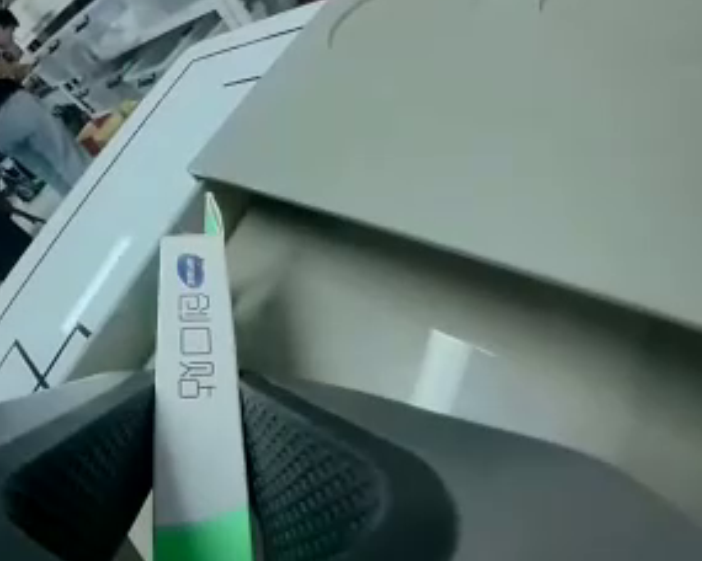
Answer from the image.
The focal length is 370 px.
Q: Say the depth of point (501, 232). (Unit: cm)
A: 10.7 centimetres.
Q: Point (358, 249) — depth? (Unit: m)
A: 0.176 metres.
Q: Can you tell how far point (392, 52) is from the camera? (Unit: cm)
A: 16.0 centimetres.
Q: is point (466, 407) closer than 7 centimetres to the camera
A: No.
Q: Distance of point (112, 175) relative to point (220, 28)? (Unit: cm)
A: 175.4 centimetres.
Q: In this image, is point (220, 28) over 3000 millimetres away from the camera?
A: No.
